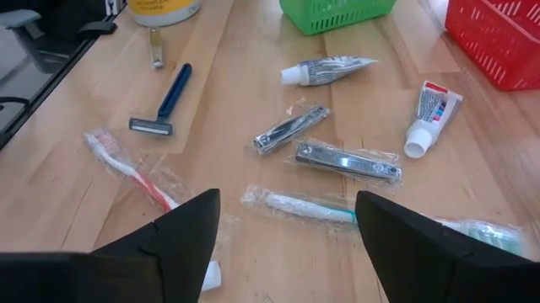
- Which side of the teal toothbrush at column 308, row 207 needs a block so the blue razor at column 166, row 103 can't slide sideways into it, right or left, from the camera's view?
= left
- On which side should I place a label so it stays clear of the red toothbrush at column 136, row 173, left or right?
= right
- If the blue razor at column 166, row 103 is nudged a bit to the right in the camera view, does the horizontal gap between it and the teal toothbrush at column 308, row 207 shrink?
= yes
